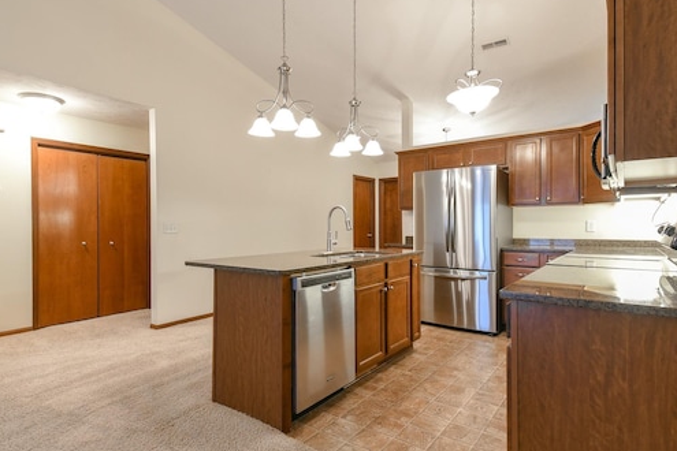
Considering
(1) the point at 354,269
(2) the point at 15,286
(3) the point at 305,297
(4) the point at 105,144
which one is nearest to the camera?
(3) the point at 305,297

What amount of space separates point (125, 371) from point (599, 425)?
303cm

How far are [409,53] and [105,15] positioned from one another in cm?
310

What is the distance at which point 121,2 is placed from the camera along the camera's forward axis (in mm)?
3657

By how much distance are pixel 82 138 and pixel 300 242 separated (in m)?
3.13

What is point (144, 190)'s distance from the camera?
16.1 feet

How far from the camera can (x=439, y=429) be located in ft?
6.79

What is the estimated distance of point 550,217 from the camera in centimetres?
435

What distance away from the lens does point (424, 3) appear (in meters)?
3.38

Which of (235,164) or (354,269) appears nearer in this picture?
(354,269)

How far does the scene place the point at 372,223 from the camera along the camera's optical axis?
762cm

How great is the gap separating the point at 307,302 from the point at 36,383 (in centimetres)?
214

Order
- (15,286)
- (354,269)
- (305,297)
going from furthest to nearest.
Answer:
(15,286) > (354,269) > (305,297)

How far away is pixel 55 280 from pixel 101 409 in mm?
2586

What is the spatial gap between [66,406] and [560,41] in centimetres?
497

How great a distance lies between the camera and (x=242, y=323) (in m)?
2.18

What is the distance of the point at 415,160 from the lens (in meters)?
4.85

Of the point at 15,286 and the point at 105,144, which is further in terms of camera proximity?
the point at 105,144

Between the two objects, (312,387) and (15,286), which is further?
(15,286)

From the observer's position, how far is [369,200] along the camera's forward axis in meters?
7.50

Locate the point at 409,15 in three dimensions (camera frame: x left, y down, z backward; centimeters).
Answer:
(-67, -200, -356)

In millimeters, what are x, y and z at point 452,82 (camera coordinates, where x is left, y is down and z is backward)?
(-1373, -1738, -4558)

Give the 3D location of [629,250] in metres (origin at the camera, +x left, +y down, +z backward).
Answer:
(-2.64, 0.23, -3.44)
